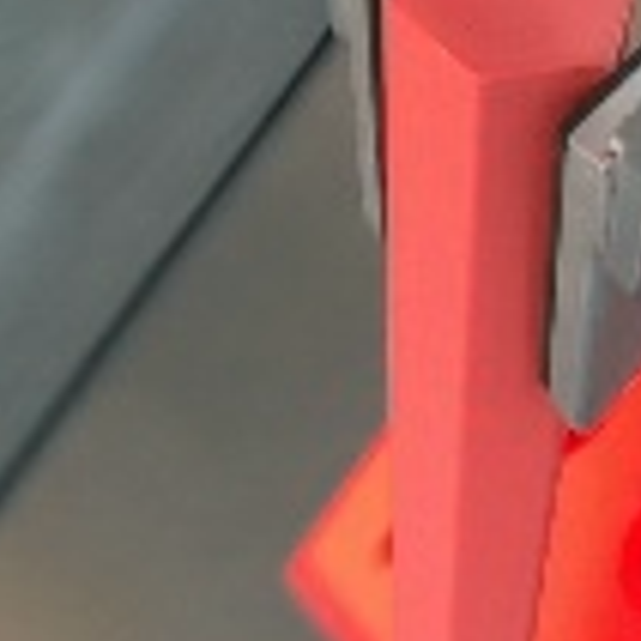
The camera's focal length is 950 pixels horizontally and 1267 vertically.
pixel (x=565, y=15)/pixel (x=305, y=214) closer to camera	pixel (x=565, y=15)
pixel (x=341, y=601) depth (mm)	398
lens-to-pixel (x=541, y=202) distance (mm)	123
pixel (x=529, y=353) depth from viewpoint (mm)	138
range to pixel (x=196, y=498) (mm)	497
